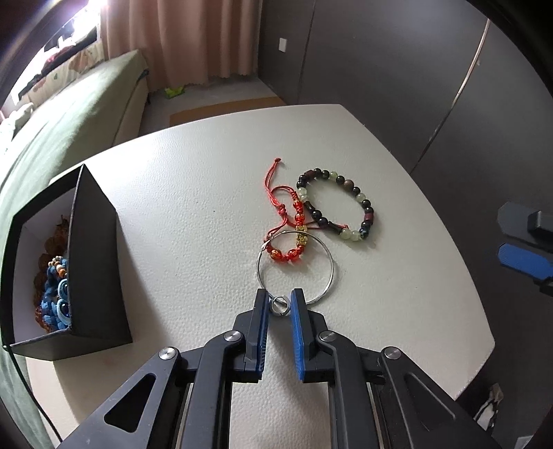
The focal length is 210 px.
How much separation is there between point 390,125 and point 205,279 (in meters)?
0.65

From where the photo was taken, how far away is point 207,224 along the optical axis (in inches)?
5.72

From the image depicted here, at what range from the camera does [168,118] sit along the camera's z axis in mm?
931

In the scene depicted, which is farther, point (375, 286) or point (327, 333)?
point (375, 286)

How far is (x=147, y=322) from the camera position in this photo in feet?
0.35

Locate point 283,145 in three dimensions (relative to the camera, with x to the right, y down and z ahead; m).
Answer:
(0.005, -0.091, 0.193)

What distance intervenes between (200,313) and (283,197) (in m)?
0.10

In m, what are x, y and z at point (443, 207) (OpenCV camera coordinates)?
(0.434, -0.086, 0.432)

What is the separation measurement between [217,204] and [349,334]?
128 mm

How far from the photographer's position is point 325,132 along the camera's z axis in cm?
21.0

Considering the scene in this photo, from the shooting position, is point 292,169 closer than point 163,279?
No

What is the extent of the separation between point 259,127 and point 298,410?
0.809 feet

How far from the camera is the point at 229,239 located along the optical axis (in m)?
0.14

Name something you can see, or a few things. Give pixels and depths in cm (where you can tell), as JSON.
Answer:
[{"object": "small silver ring", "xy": [279, 306]}, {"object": "red cord bracelet", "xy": [294, 221]}, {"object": "open black box", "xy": [93, 275]}, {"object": "large thin silver hoop", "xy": [296, 267]}, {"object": "white table", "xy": [193, 193], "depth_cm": 15.7}, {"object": "green bed", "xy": [79, 113]}]

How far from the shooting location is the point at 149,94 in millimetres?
1018

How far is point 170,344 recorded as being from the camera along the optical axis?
0.10 m

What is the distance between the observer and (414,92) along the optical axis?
37.3 centimetres

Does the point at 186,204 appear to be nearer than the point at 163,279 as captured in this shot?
No
